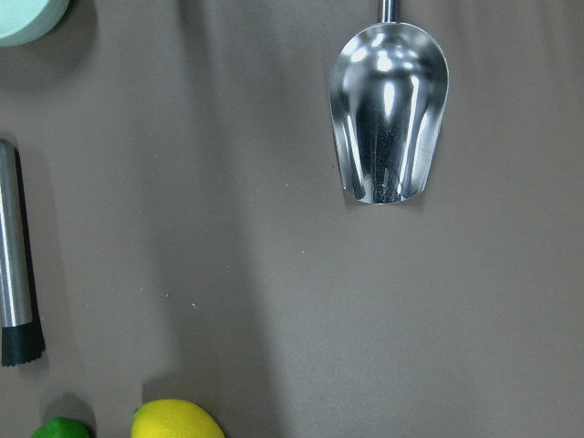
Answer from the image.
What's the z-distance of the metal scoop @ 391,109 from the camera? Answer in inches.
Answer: 13.8 in
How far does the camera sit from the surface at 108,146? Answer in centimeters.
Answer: 39.3 cm
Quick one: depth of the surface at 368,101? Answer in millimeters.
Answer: 351 mm
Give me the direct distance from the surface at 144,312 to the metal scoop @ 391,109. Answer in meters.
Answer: 0.288 m
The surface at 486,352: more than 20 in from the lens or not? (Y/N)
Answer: N
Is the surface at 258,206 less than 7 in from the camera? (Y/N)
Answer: N
